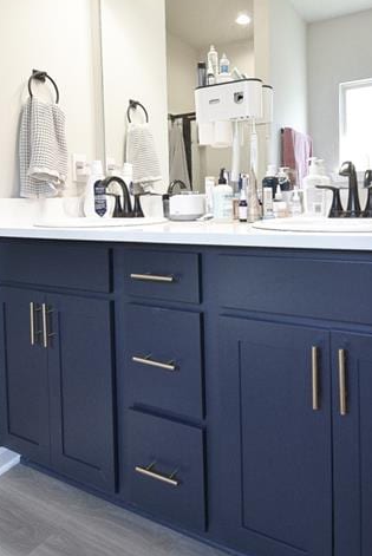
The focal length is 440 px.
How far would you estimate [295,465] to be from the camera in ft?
3.39

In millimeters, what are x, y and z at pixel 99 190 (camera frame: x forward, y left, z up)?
(1821, 356, 371)

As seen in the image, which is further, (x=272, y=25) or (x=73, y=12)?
(x=73, y=12)

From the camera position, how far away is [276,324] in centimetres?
100

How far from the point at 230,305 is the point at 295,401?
0.84 ft

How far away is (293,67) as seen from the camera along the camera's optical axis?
4.76 feet

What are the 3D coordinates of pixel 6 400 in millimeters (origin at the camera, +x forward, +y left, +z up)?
(1699, 635, -425)

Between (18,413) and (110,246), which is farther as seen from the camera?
(18,413)

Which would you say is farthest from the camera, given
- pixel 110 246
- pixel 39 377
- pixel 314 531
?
pixel 39 377

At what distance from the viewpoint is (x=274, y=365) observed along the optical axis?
3.34ft

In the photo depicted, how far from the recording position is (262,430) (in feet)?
3.49

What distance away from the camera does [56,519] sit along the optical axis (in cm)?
150

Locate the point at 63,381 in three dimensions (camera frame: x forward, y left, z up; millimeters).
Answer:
(1480, 383, -317)

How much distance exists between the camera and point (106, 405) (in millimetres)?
1369

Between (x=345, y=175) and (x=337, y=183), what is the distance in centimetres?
9

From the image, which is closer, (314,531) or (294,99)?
(314,531)

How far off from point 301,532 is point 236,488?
172 millimetres

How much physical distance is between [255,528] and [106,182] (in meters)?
1.29

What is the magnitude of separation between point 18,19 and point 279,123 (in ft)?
3.60

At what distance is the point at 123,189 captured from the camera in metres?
1.80

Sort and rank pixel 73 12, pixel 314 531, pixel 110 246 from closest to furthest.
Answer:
pixel 314 531 → pixel 110 246 → pixel 73 12

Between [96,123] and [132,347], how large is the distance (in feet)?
3.94

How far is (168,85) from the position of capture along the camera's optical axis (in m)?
1.76
